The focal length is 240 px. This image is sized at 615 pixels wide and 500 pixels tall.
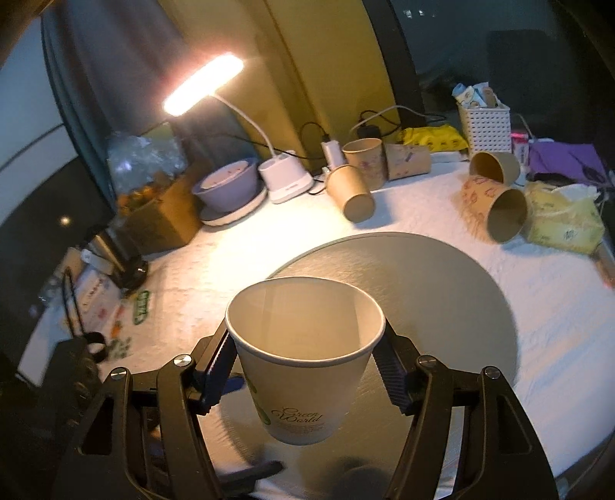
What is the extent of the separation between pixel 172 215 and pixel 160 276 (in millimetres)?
135

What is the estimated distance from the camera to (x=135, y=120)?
470 millimetres

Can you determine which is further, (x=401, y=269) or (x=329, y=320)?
(x=401, y=269)

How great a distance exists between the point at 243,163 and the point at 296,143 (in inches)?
5.42

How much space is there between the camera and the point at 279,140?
48.5 centimetres

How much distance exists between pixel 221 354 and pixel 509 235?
319 mm

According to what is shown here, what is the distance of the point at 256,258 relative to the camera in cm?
37.7

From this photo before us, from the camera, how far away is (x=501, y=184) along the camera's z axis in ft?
0.648

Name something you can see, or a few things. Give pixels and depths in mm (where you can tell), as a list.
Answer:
- cup (306, 358)
- round grey mat (442, 277): 223 mm
- white desk lamp (286, 179): 513 mm
- white saucer (238, 214): 484 mm

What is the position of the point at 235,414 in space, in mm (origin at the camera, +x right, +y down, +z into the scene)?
(-70, 163, 188)

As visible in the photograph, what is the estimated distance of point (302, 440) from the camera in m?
0.101

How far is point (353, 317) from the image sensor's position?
4.56 inches

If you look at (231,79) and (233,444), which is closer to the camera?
(233,444)

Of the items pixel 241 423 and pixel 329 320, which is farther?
pixel 241 423

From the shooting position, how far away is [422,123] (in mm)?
432

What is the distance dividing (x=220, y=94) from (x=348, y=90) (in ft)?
0.879

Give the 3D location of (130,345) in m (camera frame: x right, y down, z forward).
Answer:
(-0.307, 0.164, 0.309)

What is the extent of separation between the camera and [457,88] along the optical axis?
1.023 ft
